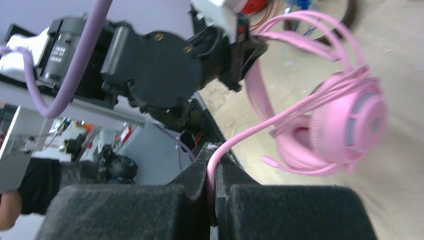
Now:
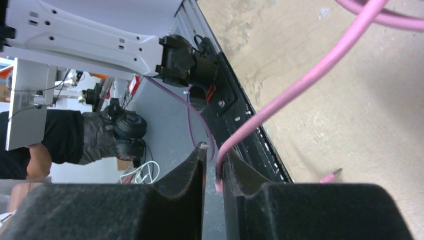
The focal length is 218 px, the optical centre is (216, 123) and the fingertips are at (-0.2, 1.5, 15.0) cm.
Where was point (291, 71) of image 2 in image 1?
[256, 121]
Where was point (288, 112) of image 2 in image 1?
[253, 157]
